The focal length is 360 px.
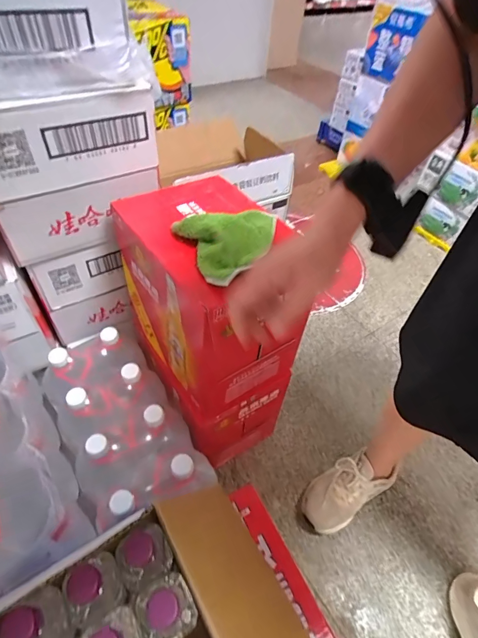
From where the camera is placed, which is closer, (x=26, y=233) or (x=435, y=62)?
(x=435, y=62)

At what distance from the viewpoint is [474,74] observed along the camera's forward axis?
0.32 m

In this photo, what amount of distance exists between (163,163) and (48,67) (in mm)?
371

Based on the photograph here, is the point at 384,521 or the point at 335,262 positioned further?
the point at 384,521

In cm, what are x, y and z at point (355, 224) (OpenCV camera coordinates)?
(11.0, -8.9, 34.0)

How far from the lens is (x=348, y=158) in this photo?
1.68 metres

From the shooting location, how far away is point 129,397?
0.64 metres

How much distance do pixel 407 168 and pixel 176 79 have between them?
0.73 metres

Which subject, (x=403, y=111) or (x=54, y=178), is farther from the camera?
(x=54, y=178)

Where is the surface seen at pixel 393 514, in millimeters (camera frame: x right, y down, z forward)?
(343, 434, 803)

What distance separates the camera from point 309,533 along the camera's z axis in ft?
2.52

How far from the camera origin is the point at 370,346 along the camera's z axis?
3.639 ft

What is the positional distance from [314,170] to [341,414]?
1.28 metres

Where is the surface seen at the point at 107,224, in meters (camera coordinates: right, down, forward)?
(-0.225, -0.161, 0.620)

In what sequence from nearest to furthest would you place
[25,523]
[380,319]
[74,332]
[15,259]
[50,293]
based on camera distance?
[25,523] < [15,259] < [50,293] < [74,332] < [380,319]

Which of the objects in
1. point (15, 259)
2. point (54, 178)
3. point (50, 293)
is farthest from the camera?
point (50, 293)

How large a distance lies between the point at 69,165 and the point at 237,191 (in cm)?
27.4

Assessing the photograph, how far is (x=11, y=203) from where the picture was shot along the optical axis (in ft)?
1.66

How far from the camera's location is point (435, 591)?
0.71 meters

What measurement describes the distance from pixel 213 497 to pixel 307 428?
20.40 inches

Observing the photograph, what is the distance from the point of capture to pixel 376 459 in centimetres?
74.6

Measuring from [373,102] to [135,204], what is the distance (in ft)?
4.65

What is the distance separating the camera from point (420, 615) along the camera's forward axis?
0.69 meters
